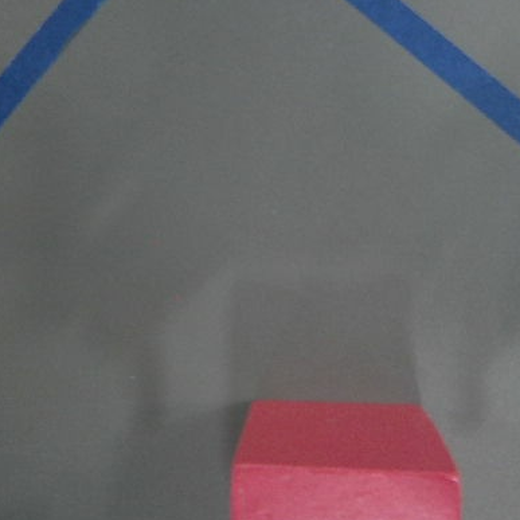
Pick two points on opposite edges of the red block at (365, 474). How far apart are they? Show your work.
Physical size: about 5.0 cm
Edges: (233, 474), (457, 474)
Size in the image = 457 - 233 = 224 px
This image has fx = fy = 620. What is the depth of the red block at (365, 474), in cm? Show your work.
Distance from the camera = focal length * physical size / size in the image = 620 * 5.0 / 224 = 13.8 cm
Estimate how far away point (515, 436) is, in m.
0.183
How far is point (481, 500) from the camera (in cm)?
18.3
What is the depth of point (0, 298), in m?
0.184
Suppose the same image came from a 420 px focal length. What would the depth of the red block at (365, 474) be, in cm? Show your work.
Distance from the camera = focal length * physical size / size in the image = 420 * 5.0 / 224 = 9.4 cm
